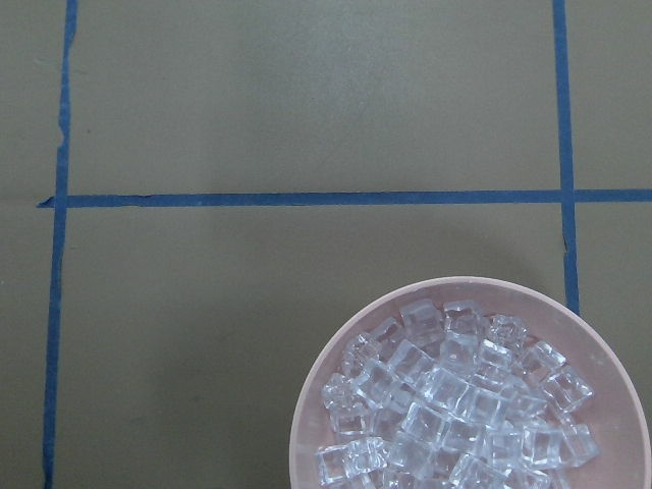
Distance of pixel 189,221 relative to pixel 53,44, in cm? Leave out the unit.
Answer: 19.2
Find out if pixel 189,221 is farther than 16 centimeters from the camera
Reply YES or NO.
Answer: YES
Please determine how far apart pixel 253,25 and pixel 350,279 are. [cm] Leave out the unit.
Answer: 22.4
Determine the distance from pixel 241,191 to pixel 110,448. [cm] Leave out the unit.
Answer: 22.4
